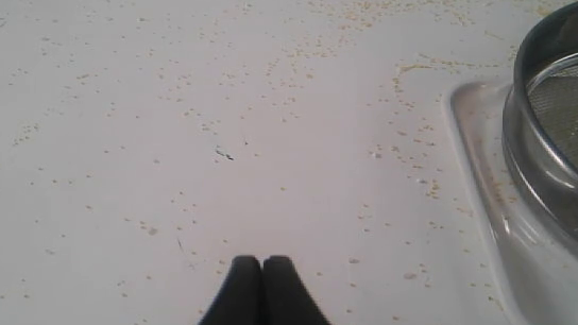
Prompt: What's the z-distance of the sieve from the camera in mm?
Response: roughly 329 mm

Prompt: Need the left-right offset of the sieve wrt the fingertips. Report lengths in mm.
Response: right: 182 mm

